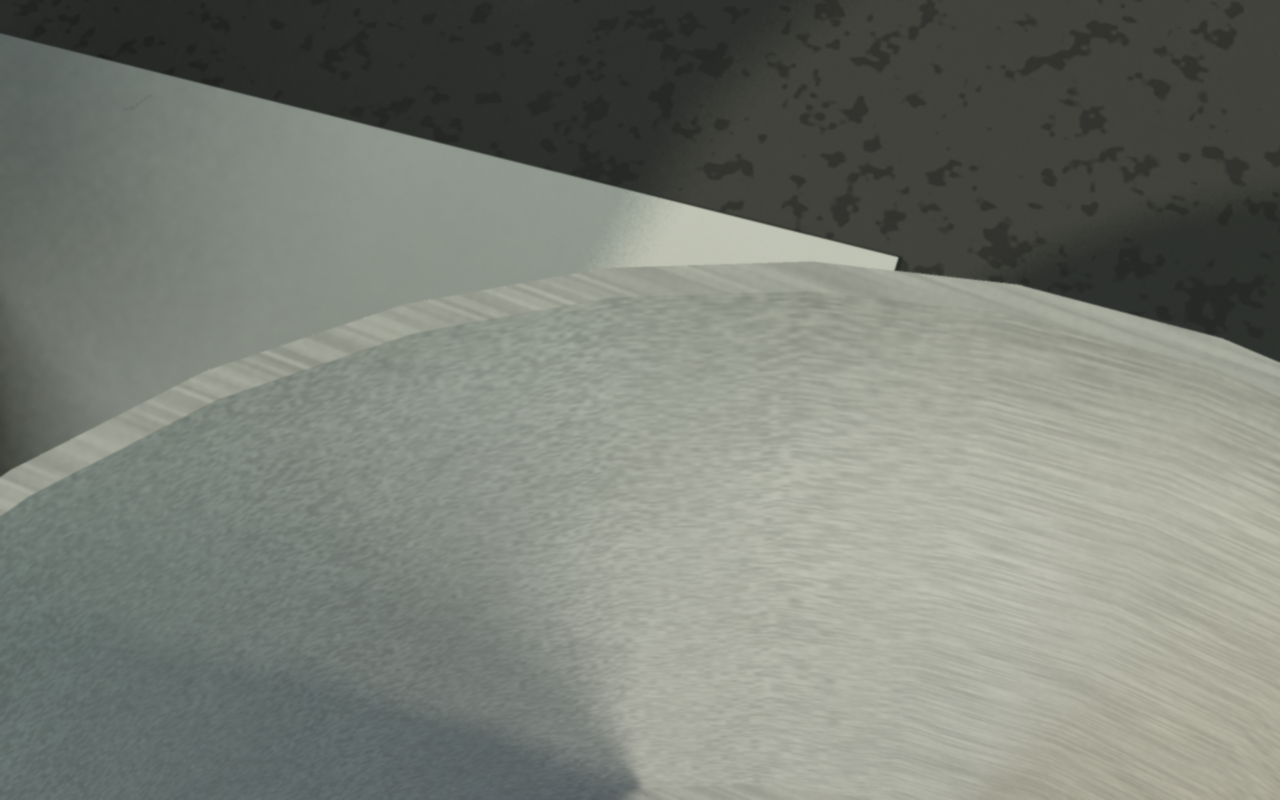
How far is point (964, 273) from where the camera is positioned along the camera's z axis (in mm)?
326

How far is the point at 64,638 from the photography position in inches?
7.70

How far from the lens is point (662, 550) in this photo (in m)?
0.23

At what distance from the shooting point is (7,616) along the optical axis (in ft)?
0.61

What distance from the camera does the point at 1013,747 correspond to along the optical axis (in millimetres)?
255

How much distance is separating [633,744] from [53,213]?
0.420 ft

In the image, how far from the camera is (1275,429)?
185 mm

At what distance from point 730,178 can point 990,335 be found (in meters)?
0.15

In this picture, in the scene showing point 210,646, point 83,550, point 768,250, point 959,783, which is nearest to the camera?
point 83,550

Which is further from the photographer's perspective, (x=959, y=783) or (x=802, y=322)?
(x=959, y=783)

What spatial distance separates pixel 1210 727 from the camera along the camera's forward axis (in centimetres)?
23.0

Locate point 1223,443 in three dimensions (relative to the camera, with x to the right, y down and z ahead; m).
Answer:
(0.050, 0.004, 0.190)

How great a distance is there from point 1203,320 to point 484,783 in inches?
5.02

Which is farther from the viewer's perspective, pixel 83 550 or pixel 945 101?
pixel 945 101

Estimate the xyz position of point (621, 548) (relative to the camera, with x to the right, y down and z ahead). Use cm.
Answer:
(-0.2, 1.5, 22.5)

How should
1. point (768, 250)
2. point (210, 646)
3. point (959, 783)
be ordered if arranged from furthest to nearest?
point (768, 250) → point (959, 783) → point (210, 646)

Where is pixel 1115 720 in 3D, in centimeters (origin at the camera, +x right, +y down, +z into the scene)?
(5.1, 3.5, 23.9)

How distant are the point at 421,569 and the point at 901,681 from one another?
6.1 centimetres

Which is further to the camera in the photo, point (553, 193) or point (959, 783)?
point (553, 193)

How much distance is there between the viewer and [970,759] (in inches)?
10.30

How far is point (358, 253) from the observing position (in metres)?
0.33

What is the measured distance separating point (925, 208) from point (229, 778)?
0.481 feet

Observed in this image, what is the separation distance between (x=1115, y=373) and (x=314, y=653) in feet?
0.28
